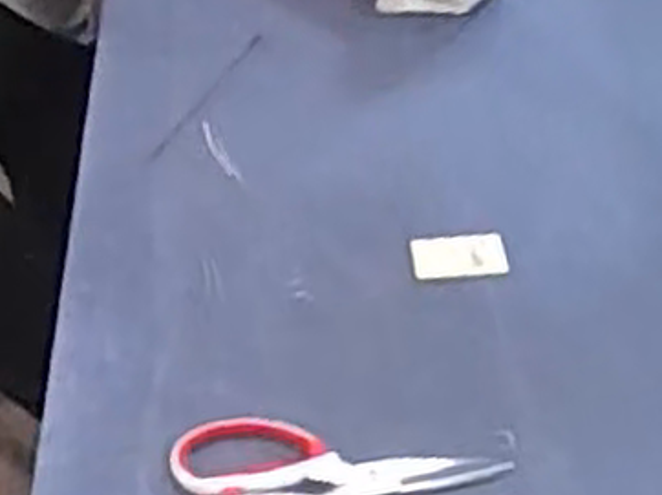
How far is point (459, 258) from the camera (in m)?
0.92
